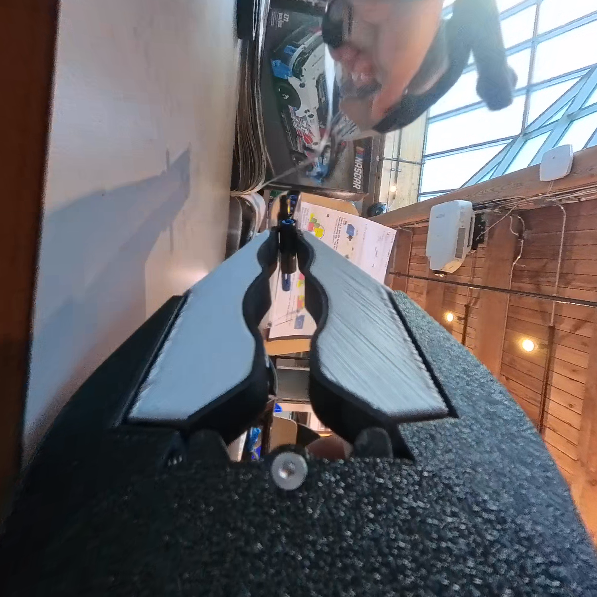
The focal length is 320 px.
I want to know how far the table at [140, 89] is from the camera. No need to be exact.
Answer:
about 0.1 m
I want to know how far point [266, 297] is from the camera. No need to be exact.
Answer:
about 0.1 m
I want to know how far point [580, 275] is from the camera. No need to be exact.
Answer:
about 2.9 m
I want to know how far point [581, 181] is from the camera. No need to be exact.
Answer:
about 2.3 m
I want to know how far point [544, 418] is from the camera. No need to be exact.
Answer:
about 3.2 m
